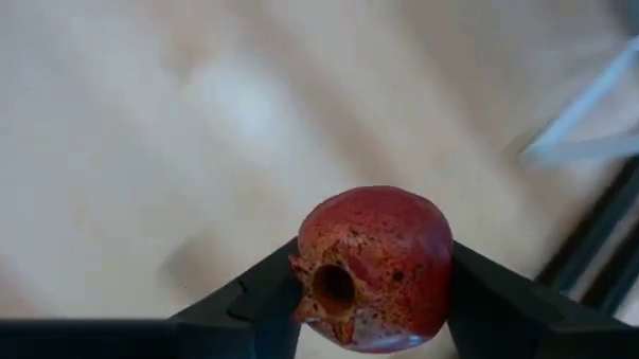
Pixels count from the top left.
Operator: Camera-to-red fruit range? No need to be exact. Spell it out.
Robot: Eight centimetres.
